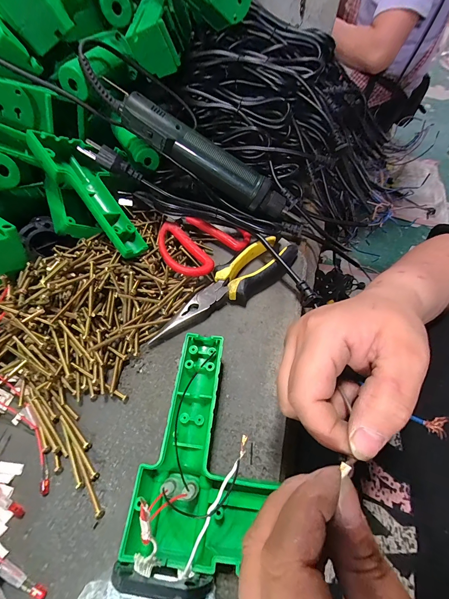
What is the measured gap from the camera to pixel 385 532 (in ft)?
0.541

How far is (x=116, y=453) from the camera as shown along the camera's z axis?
21.7 centimetres

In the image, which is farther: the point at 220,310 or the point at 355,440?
the point at 220,310

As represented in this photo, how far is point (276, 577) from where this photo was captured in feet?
0.303

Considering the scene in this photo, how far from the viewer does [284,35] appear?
1.289ft

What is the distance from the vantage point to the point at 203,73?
1.239 ft

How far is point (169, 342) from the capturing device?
0.865ft

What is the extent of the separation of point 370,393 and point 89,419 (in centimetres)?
21.5

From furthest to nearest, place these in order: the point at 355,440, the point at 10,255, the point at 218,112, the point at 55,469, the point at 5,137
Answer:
the point at 218,112, the point at 5,137, the point at 10,255, the point at 55,469, the point at 355,440

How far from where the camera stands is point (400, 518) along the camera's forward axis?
16.0 centimetres

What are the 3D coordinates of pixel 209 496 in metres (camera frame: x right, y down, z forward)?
(-0.010, 0.139, 0.192)

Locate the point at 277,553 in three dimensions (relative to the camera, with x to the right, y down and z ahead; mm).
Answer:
(19, 90, 96)

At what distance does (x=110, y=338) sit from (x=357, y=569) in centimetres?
22.5

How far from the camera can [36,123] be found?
1.010 ft

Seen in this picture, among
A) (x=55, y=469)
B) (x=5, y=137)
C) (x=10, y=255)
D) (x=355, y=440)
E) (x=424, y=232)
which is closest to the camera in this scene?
(x=355, y=440)

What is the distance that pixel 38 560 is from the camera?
183 mm

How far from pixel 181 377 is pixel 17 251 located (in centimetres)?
19.4

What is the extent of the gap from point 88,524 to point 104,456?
0.136 ft

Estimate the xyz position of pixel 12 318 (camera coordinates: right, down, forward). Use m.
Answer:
(-0.186, 0.017, 0.244)

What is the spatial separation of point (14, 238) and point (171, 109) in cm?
28.5

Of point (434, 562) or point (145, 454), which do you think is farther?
point (145, 454)

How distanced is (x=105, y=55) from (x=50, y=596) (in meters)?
0.502

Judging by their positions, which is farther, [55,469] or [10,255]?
[10,255]
